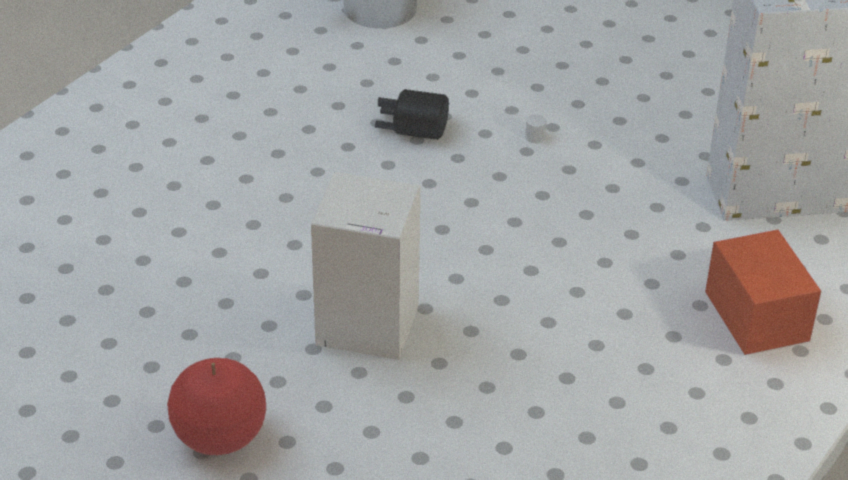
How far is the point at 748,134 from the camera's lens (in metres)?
1.41

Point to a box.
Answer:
(762, 291)

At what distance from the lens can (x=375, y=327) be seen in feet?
4.32

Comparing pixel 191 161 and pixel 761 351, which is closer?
pixel 761 351

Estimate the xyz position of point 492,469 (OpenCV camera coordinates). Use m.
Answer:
(0.050, 0.168, 1.251)

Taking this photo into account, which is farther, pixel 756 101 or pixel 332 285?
pixel 756 101

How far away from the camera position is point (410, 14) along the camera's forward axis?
66.70 inches

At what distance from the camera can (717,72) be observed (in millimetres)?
1637

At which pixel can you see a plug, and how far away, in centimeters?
(415,114), 153.0 centimeters

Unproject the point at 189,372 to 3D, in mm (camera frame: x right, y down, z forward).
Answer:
(-169, 96, 1235)

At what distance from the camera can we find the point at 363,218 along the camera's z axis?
1269mm

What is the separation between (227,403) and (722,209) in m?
0.49

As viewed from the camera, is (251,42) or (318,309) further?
(251,42)

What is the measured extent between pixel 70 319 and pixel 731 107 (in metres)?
0.57

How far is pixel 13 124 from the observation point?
155.9 centimetres

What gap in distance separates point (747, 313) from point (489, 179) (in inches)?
11.36

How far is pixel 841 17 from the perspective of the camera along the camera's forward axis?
134.3 cm

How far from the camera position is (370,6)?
1.67m

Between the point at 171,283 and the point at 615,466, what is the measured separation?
1.305 ft
